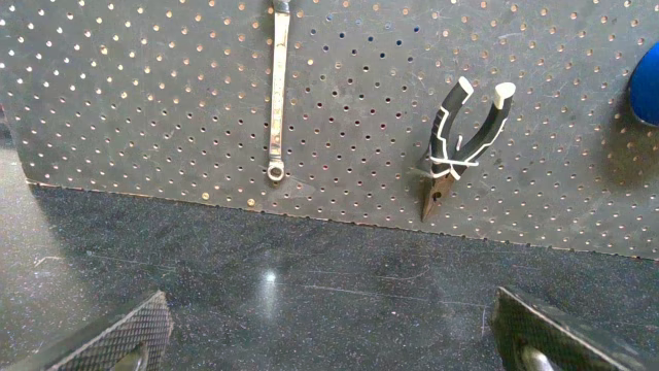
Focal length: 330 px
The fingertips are 15 cm off the table.
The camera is 23 cm above the table.
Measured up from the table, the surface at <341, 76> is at 16 cm.
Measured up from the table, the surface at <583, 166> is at 10 cm.
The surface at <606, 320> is 0 cm above the table.
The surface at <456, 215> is 3 cm above the table.
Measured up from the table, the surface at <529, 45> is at 21 cm.
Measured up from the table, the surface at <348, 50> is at 18 cm.
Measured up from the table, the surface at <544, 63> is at 19 cm.
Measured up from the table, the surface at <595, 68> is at 19 cm.
